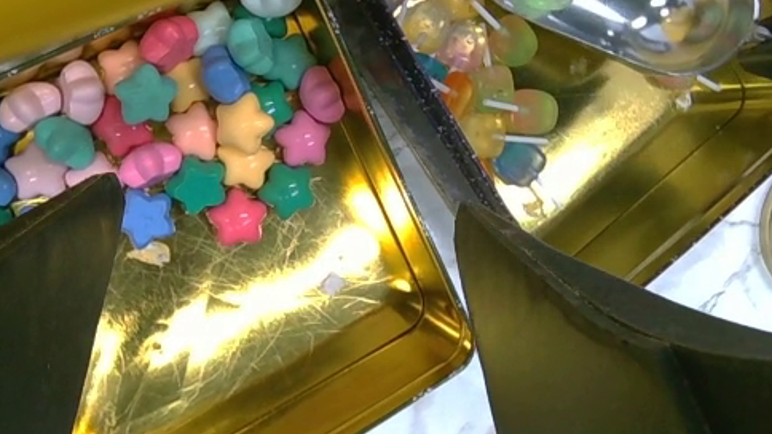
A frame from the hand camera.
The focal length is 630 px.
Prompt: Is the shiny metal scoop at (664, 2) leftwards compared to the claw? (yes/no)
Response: No.

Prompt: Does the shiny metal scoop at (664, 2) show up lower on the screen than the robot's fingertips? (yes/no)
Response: No.

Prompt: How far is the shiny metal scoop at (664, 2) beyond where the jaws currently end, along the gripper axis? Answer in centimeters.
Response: Roughly 12.8 centimeters.

